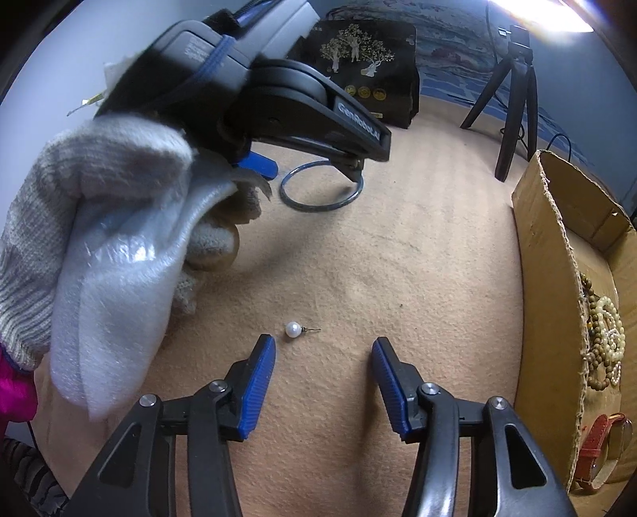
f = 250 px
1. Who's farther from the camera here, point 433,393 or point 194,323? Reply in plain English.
As for point 433,393 and point 194,323, the farther away is point 194,323.
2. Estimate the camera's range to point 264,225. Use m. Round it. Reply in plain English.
The range from the camera to point 264,225 is 0.18 meters.
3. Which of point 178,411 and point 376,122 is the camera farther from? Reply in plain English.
Looking at point 178,411 and point 376,122, the one further back is point 376,122.
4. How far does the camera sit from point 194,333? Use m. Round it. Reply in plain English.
Point 194,333 sits 0.14 meters from the camera.
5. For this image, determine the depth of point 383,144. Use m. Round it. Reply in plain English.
The depth at point 383,144 is 0.11 meters.
